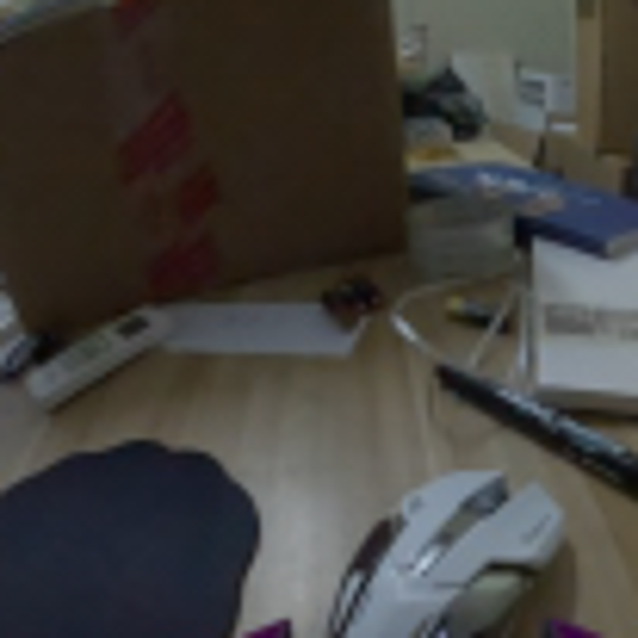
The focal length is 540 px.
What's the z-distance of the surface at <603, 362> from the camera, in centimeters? 29.4 cm
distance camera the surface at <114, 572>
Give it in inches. 9.6 in
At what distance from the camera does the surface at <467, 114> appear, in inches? 40.1 in
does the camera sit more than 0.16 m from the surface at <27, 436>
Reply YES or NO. YES
